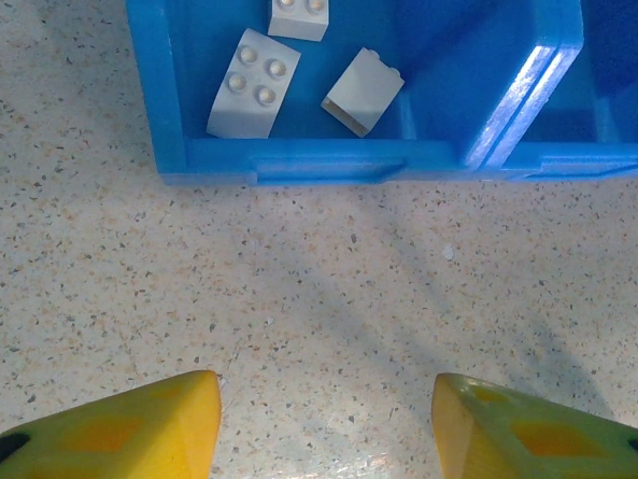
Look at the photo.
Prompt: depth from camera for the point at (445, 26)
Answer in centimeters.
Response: 21.5 cm, roughly.

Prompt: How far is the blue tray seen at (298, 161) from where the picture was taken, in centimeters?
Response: I'd estimate 18.8 cm.

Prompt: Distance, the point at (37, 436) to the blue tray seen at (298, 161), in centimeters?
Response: approx 14.4 cm

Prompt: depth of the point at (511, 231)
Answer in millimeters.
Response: Roughly 278 mm.

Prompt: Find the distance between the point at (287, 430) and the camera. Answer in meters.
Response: Somewhere near 0.233 m.

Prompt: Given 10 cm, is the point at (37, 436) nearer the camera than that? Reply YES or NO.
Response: YES

